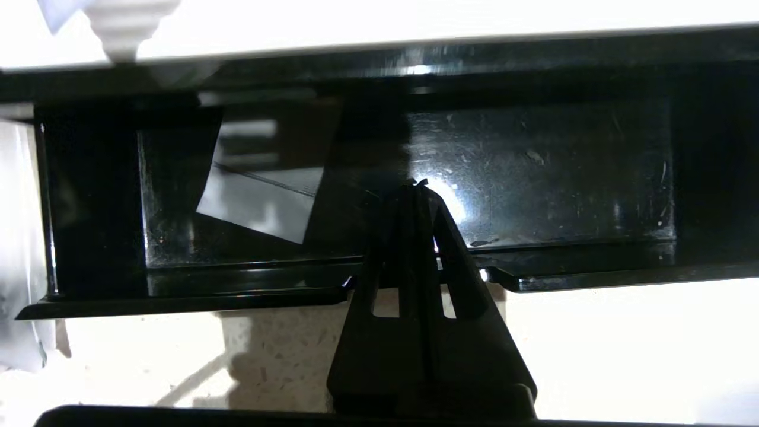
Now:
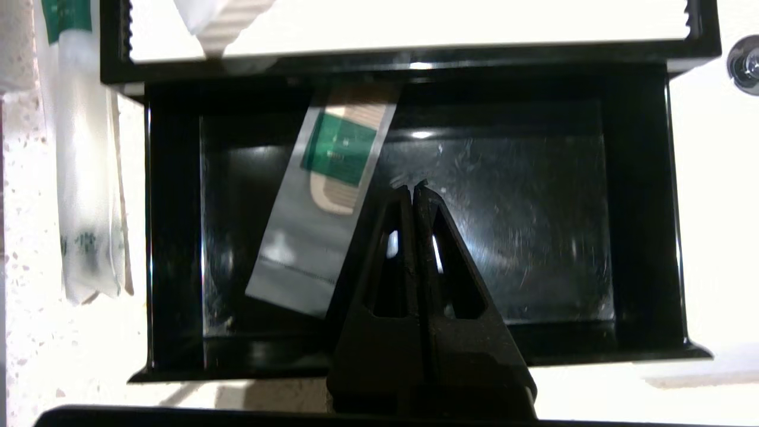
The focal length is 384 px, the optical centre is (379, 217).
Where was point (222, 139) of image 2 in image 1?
[169, 158]
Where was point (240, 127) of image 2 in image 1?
[191, 143]
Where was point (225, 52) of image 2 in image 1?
[138, 54]
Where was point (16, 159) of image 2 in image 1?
out of view
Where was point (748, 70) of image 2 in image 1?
out of view
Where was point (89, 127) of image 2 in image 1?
out of view
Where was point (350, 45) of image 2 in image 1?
[327, 41]
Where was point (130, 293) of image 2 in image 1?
[70, 349]
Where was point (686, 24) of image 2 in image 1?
out of view
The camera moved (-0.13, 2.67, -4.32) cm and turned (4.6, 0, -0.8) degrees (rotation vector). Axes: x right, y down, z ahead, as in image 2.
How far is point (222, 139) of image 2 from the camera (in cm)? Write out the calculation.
Match in image 1: (169, 158)
Lens distortion: small
Corrected for the turn = (169, 158) rotated by (-4.6, 0, 0.8) degrees = (172, 186)
Parallax in x = 172 - 222 = -50 px
Pixels from centre = 172 - 379 = -207 px
Depth = (focal length * move right - pixels from centre * move ahead) / parallax = (384 * (-0.13) - (-207) * (-4.32)) / (-50) = (-49.92 - 894.24) / (-50) = -944.16 / (-50) = 18.9 cm
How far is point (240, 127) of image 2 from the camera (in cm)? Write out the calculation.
Match in image 1: (191, 143)
Lens distortion: small
Corrected for the turn = (191, 143) rotated by (-4.6, 0, 0.8) degrees = (194, 172)
Parallax in x = 194 - 240 = -46 px
Pixels from centre = 194 - 379 = -185 px
Depth = (focal length * move right - pixels from centre * move ahead) / parallax = (384 * (-0.13) - (-185) * (-4.32)) / (-46) = (-49.92 - 799.2) / (-46) = -849.12 / (-46) = 18.5 cm
